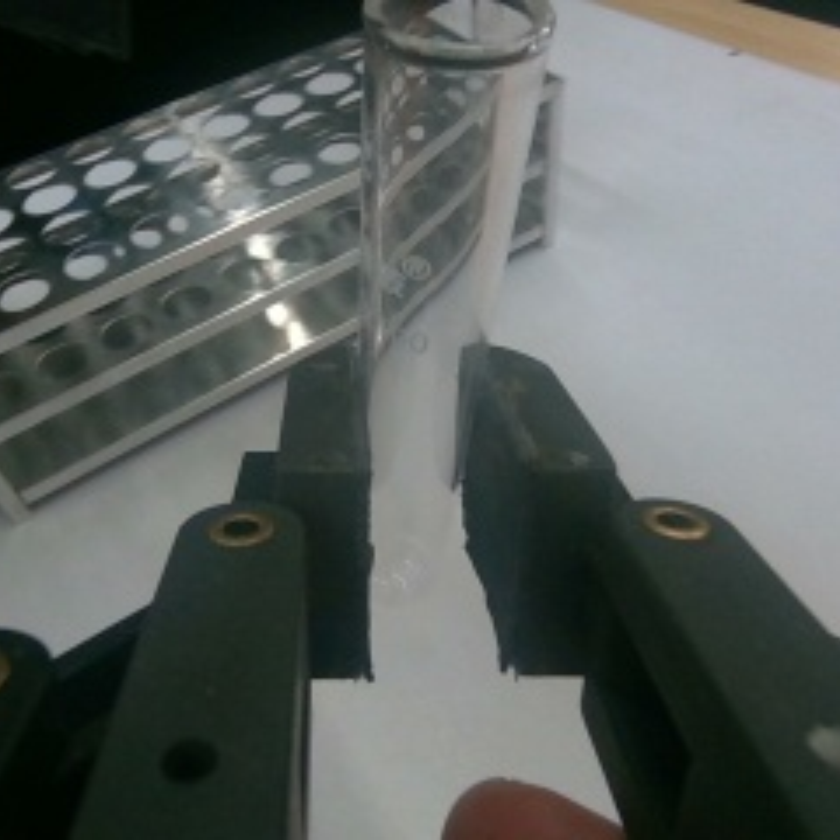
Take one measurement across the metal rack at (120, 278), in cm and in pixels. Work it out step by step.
Actual span ≈ 11.3 cm
Opposite edges: (100, 135), (209, 408)
Span in pixels = sqrt((209 - 100)^2 + (408 - 135)^2) = 294 px
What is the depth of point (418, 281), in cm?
7.0
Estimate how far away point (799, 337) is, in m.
0.27
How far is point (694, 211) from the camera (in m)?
0.33
